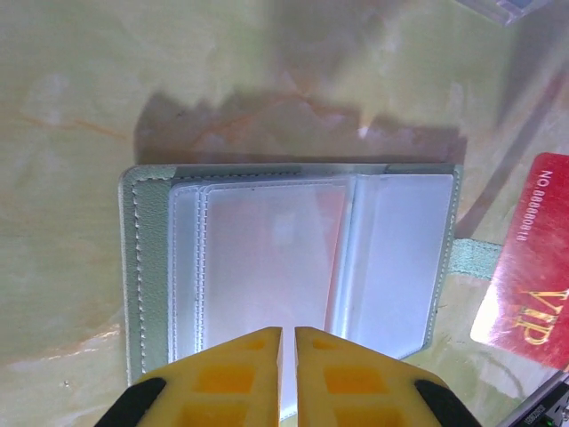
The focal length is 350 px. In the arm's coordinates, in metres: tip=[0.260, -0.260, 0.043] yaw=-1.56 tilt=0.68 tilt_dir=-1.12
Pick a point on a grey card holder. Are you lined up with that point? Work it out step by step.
Grey card holder: pixel (237, 249)
Going straight down, the gripper lands at: (250, 293)
Error right in the image ≈ -0.004 m
Error up in the image ≈ 0.016 m
Image right, in the arm's axes = (cos(yaw), sin(yaw)) = (cos(-1.56), sin(-1.56)) = (0.011, -1.000)
Image up, in the arm's axes = (-sin(yaw), cos(yaw)) = (1.000, 0.011)
Move = error right × image right + error up × image up = -0.004 × (0.011, -1.000) + 0.016 × (1.000, 0.011) = (0.016, 0.004) m
Goal = tip + move = (0.260, -0.260) + (0.016, 0.004) = (0.276, -0.256) m
Length of the move = √(0.016² + 0.004²) = 0.016 m
Lined up (within 0.02 m)? 0.016 < 0.02, so yes
